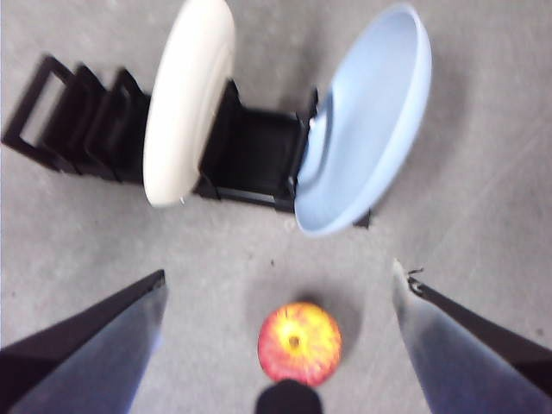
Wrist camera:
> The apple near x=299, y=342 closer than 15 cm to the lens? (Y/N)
N
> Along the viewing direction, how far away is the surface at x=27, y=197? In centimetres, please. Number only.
48.4
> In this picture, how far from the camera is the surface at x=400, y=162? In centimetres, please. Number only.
24.8
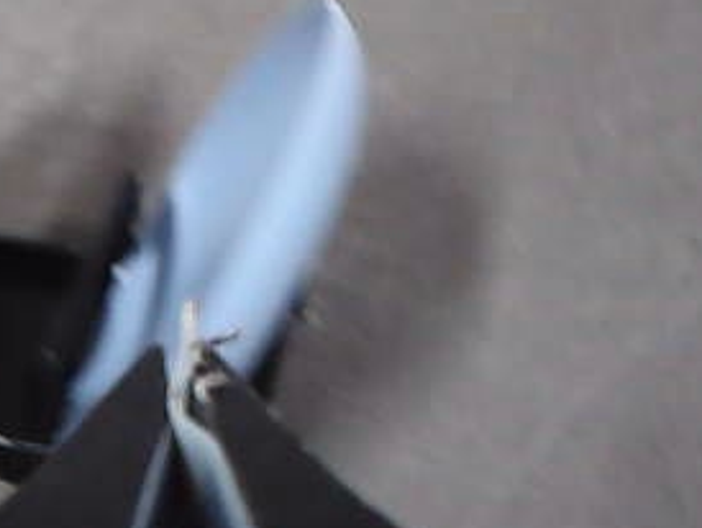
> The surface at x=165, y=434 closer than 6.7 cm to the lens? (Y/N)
N
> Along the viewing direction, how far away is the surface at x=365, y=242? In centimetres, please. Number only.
54.9
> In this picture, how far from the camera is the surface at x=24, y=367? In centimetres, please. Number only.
48.2
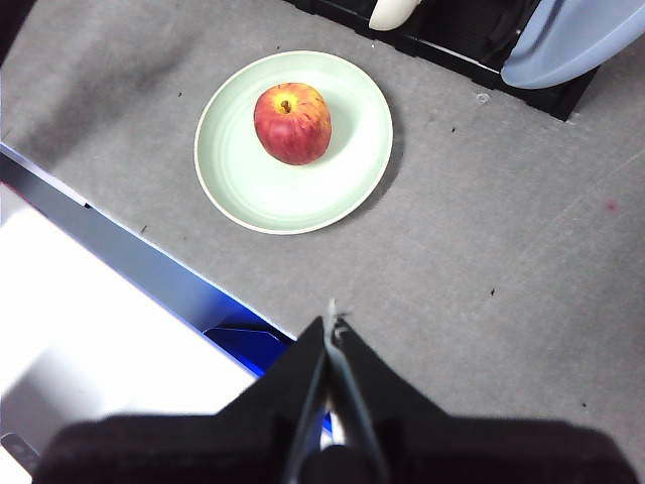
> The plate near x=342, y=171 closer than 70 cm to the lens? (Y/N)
Y
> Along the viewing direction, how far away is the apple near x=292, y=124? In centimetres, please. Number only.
40.0
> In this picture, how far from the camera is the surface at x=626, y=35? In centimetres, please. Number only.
29.5
